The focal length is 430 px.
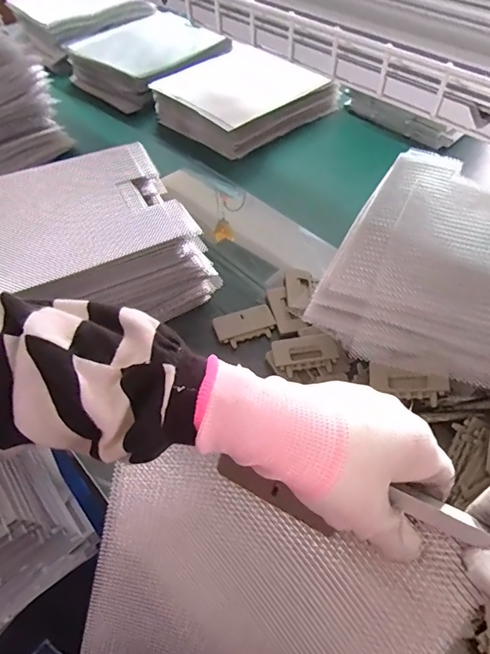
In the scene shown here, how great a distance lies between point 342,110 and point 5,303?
0.996m

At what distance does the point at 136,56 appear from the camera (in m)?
1.050

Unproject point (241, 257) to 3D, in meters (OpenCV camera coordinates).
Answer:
(-0.011, -0.254, 1.578)

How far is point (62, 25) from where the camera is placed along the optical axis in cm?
112.4

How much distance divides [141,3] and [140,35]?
0.291 metres

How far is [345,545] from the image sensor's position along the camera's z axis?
328 mm

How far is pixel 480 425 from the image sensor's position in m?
0.456

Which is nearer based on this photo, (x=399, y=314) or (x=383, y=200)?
(x=399, y=314)

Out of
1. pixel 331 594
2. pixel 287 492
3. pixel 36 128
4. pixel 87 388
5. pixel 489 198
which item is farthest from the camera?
pixel 36 128

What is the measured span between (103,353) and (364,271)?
1.338ft

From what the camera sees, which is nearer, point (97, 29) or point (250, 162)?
point (250, 162)

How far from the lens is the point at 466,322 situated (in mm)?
504

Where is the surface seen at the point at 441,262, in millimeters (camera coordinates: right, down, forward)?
(253, -83, 551)

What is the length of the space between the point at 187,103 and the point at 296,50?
0.650 meters

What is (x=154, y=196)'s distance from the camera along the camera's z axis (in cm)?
65.5

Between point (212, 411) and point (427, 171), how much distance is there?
0.624 meters

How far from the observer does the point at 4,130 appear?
81.2 centimetres

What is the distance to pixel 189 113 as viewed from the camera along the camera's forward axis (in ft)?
3.199

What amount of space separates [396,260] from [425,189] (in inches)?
6.33

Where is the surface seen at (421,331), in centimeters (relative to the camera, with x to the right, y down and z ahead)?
(20.9, 0.5, 50.6)

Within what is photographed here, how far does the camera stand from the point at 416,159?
0.695 meters

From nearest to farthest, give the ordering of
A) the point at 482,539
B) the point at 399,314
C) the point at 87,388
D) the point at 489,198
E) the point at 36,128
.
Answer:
the point at 87,388 → the point at 482,539 → the point at 399,314 → the point at 489,198 → the point at 36,128

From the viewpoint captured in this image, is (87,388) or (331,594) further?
(331,594)
